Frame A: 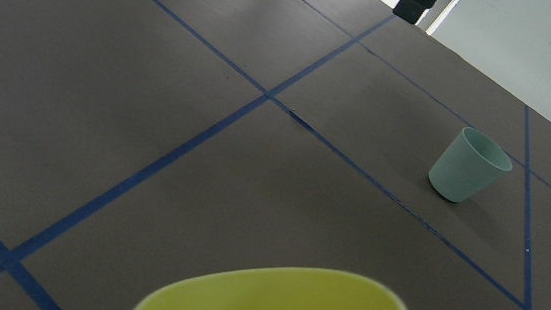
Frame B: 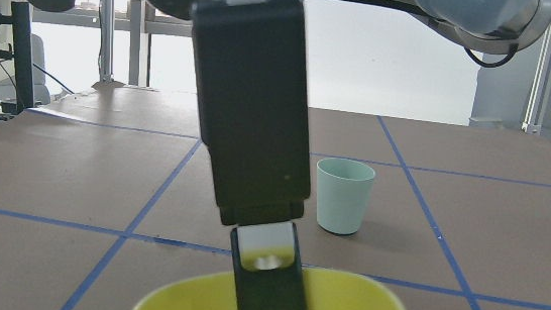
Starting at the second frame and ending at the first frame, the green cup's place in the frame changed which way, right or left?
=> right
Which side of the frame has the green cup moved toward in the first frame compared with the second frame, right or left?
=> right
